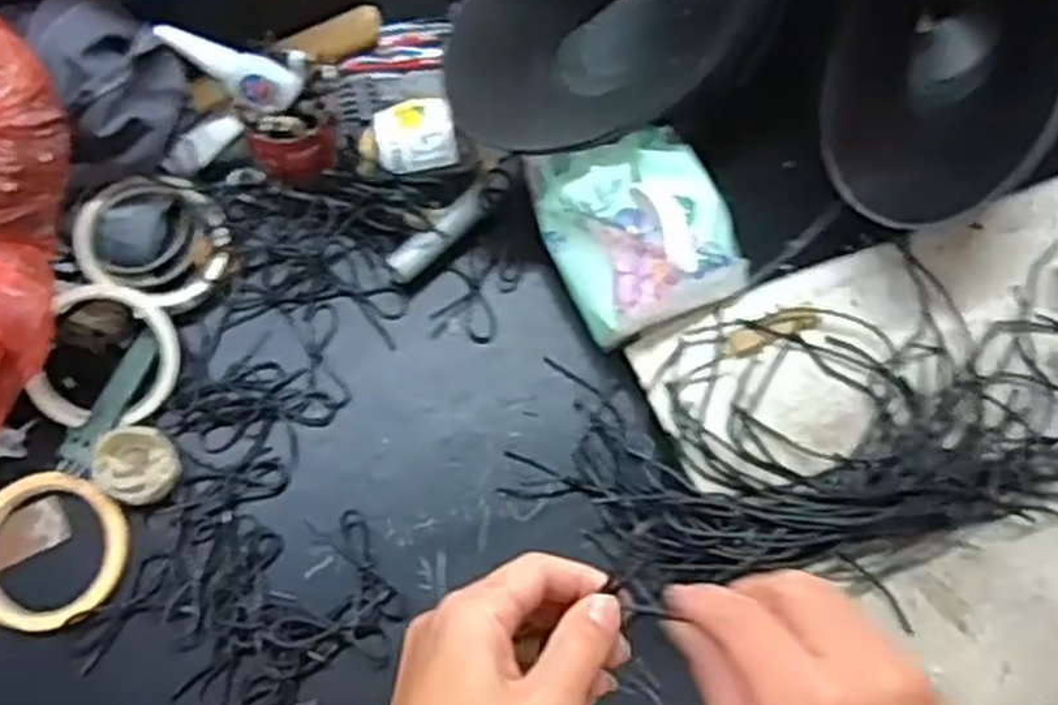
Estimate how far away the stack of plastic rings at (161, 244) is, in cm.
64.4
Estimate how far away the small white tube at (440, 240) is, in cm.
64.6
